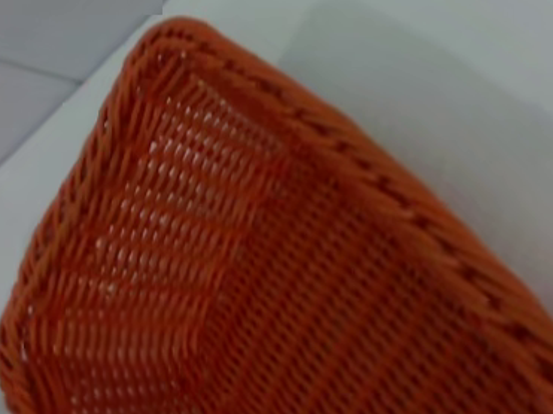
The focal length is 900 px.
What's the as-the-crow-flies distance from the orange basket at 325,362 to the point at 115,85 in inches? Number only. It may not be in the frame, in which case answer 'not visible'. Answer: 6.5
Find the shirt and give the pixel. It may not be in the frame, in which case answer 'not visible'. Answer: not visible
